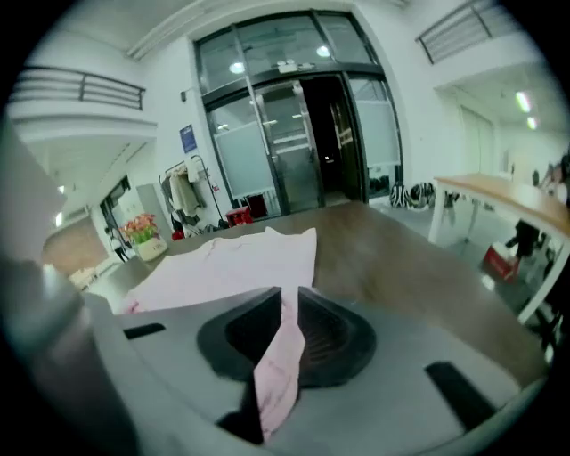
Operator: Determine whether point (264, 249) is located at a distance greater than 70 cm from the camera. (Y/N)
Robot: N.
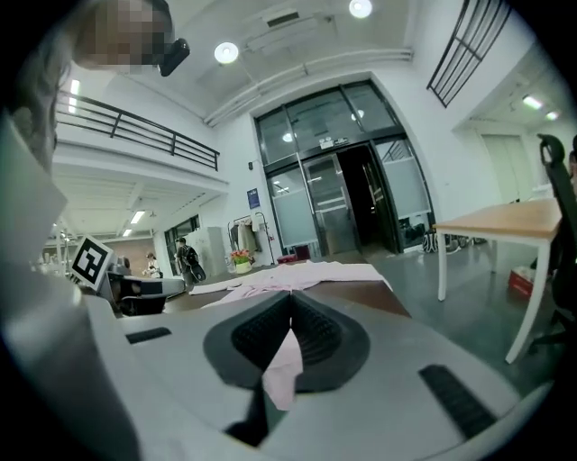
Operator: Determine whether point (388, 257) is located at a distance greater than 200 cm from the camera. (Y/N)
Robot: Y.
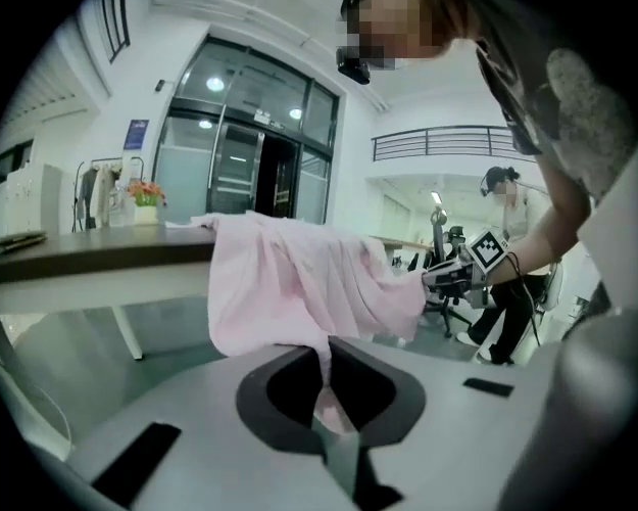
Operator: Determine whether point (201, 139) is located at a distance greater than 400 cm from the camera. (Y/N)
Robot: N.
